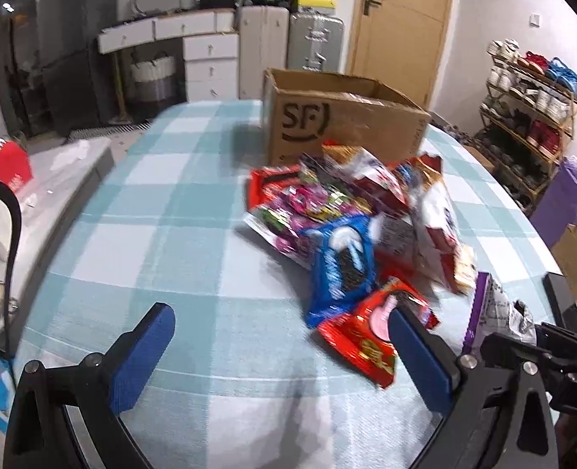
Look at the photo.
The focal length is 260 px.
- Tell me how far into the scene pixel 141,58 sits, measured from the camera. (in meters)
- Estimated at 1.537 m.
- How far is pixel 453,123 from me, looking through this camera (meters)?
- Estimated at 2.333 m.
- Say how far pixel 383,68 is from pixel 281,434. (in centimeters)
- Best guess: 312.1 cm.
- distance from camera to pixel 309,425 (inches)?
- About 5.8 in.
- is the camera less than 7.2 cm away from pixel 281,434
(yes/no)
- No.
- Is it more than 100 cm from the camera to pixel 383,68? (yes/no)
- Yes.
